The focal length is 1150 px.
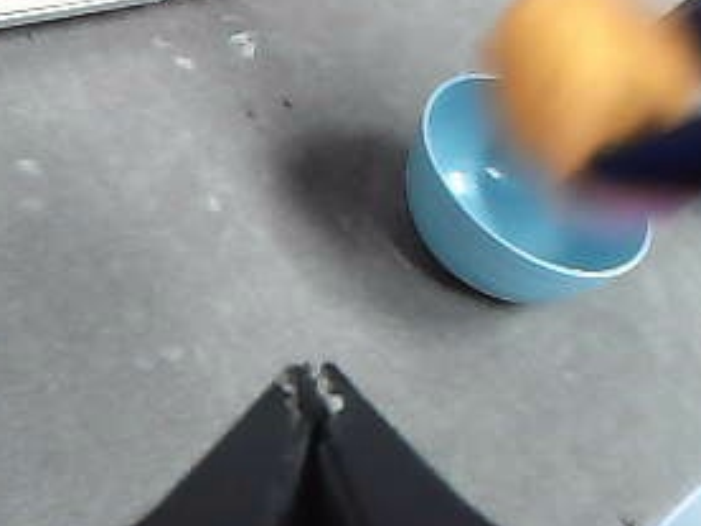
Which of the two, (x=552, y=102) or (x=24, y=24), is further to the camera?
(x=24, y=24)

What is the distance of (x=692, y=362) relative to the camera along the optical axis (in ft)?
1.90

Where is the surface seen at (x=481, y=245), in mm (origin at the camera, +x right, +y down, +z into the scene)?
(54, -8, 482)

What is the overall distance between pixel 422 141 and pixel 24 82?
17.7cm

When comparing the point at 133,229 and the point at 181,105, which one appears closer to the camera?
the point at 133,229

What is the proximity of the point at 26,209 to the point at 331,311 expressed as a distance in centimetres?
13.4

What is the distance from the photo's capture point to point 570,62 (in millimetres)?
347

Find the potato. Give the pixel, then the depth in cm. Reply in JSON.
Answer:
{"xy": [585, 64], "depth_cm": 34.6}

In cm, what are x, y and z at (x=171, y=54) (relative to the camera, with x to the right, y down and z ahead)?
(-8.7, -10.1, 54.9)

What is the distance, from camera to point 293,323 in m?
0.48

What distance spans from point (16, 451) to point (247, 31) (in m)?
0.27

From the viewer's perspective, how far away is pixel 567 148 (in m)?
0.35

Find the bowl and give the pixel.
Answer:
(494, 227)

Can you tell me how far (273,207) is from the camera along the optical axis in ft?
1.70

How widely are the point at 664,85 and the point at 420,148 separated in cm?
16.4

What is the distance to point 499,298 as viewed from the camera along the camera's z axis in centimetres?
54.7

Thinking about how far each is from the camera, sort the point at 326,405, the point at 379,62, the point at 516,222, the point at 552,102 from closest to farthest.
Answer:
the point at 326,405
the point at 552,102
the point at 516,222
the point at 379,62

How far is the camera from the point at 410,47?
2.097 ft

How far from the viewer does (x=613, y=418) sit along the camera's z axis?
0.53m
